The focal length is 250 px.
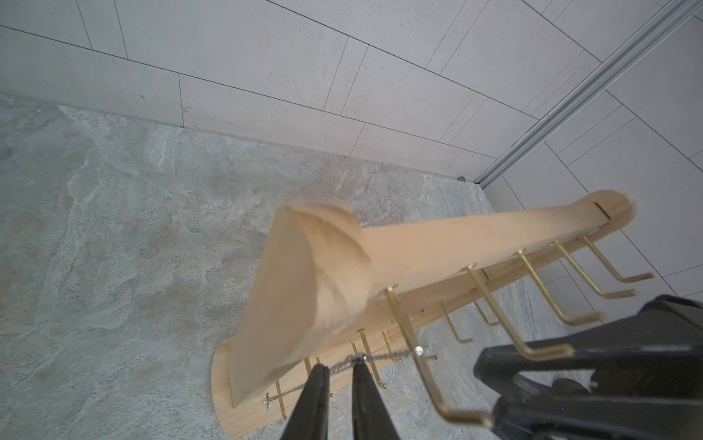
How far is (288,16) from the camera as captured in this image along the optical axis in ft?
1.10

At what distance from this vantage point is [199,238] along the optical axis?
0.32 m

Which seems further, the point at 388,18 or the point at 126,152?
the point at 388,18

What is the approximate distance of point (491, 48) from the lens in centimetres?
43.5

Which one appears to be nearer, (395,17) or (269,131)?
(395,17)

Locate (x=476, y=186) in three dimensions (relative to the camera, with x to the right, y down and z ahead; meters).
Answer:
(0.386, -0.116, 0.700)

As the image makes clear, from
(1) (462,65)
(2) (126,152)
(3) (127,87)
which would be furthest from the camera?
(1) (462,65)

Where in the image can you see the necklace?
(380, 356)

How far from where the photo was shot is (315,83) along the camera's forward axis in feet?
1.35

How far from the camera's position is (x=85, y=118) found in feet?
1.10

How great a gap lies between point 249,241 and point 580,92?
745 mm

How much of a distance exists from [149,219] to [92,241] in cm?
5.5

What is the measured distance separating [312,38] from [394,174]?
300mm

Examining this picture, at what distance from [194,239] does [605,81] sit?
0.82 metres

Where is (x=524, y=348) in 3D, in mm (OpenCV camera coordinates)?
(70, 42, 93)

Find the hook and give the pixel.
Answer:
[404,323]

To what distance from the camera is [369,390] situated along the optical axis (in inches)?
2.93

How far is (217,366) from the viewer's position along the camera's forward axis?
0.25 m

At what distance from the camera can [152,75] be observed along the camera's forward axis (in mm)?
353
